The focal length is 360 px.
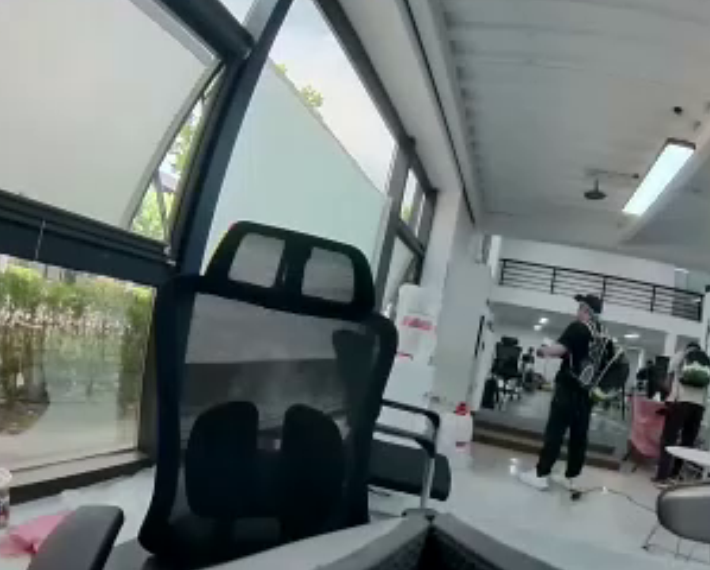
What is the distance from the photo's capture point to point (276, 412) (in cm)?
71.7

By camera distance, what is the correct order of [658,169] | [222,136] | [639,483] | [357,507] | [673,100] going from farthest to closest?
[639,483], [658,169], [673,100], [222,136], [357,507]

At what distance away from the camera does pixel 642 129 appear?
84.90 inches

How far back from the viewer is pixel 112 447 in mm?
1027

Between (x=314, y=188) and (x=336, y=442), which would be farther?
(x=314, y=188)

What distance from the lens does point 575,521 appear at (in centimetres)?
177.8

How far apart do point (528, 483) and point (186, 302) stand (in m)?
2.869

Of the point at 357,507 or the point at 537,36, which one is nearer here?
the point at 357,507

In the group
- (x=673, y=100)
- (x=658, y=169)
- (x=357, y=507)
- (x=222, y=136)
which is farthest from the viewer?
(x=658, y=169)

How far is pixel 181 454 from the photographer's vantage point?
2.043 ft

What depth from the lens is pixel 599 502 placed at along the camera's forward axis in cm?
208.8

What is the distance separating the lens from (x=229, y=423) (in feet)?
2.219

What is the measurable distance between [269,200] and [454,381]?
95.49 inches

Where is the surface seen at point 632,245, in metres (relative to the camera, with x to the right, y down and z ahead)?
(3.377, -0.595, 3.660)

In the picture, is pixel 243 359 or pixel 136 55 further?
pixel 136 55

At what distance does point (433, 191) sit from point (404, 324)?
2046 mm

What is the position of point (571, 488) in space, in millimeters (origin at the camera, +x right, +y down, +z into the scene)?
(1702, 1611, 2245)

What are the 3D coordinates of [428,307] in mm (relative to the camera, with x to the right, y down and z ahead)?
(446, 133, 2155)

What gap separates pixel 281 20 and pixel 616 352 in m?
2.957

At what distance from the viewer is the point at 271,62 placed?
1.456 metres

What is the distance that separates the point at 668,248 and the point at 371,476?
14.883ft

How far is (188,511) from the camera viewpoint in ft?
1.984

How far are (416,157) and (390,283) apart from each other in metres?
1.182
